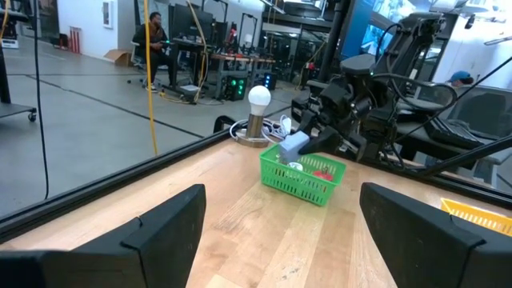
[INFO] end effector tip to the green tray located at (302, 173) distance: 353 mm
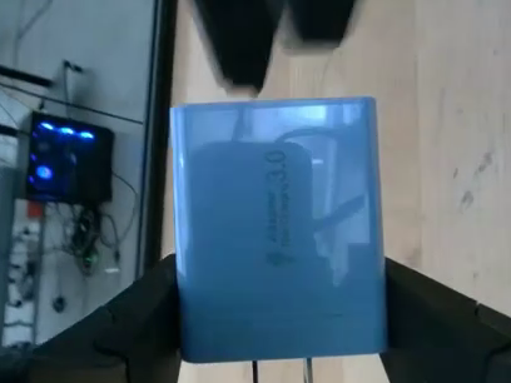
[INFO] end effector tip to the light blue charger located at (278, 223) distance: 27 mm
